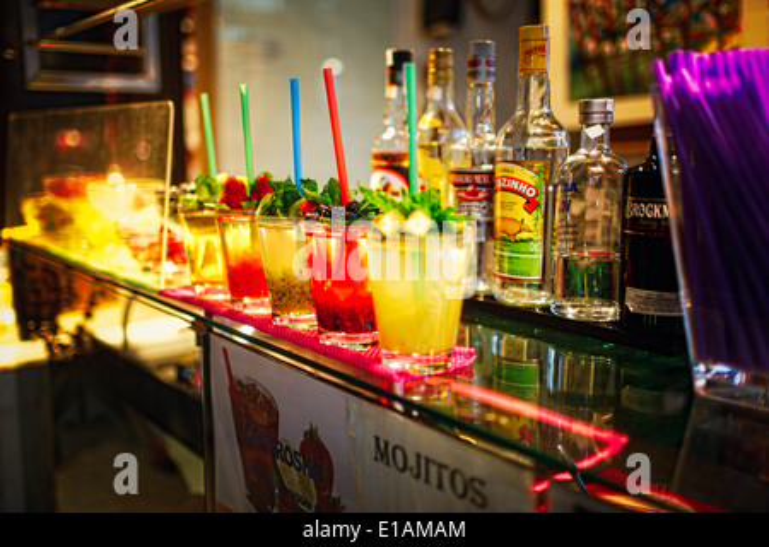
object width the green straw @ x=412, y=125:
0.2 inches.
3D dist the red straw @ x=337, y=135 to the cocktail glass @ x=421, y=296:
7.1 inches.
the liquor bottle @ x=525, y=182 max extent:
10.2 inches.
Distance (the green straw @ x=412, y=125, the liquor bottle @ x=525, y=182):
5.6 inches.
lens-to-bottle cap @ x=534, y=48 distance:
37.5 inches.
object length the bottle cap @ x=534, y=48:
1.7 inches.
